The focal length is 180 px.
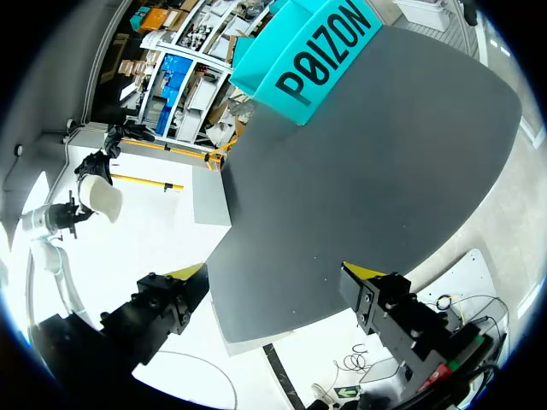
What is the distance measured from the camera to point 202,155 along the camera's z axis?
2219 mm

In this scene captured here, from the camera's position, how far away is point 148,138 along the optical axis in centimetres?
165.9

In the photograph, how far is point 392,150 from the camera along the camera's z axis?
24.7 cm

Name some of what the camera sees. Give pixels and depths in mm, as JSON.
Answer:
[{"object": "teal shoebox", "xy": [316, 51], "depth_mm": 269}]

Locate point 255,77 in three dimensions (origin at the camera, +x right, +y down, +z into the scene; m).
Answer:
(-0.069, -0.432, 0.504)

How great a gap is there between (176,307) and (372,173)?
31.5 cm

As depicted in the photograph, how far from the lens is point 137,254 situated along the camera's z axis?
1239 millimetres

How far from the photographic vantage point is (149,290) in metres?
0.059

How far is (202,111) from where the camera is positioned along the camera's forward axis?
197.2 cm

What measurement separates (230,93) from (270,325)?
255.3 centimetres

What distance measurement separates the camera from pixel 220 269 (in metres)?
0.679

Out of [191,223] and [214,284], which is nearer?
[191,223]

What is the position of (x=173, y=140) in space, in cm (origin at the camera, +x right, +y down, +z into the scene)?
(-139.2, -85.7, 206.4)

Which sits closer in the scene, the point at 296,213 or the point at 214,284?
the point at 296,213

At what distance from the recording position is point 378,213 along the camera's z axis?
0.261m

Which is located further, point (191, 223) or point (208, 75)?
point (208, 75)

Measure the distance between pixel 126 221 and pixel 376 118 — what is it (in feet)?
6.684

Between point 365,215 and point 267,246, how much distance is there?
272 millimetres
